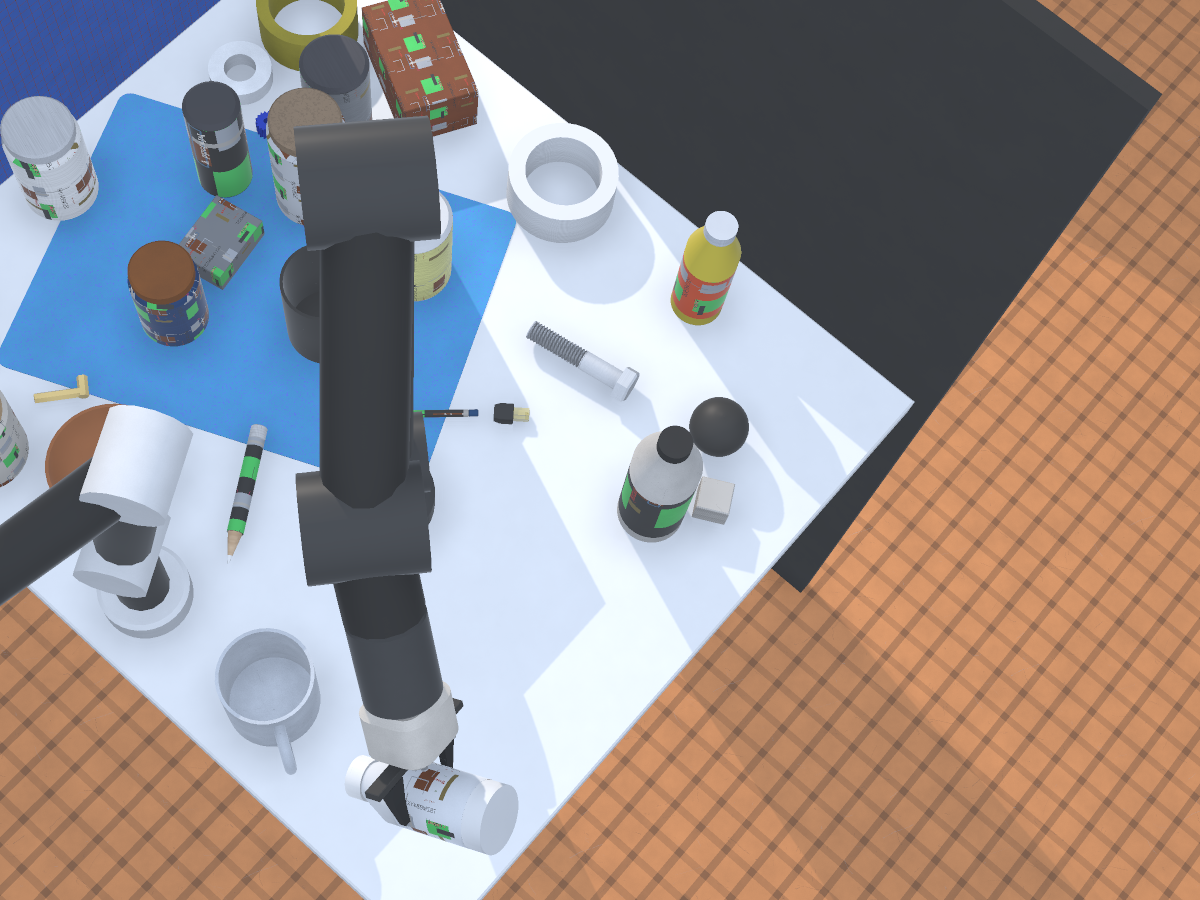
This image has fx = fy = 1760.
* **depth to pixel x=846, y=719 (metres):** 2.6
* **pixel x=869, y=743 camera range (metres):** 2.6
* **the marker at pixel x=245, y=487 or pixel x=794, y=691 nearer camera:** marker at pixel x=245, y=487
* **estimated depth of the jar at pixel x=167, y=293 (metres):** 1.6
* **the box at pixel x=222, y=240 camera range (metres):** 1.7
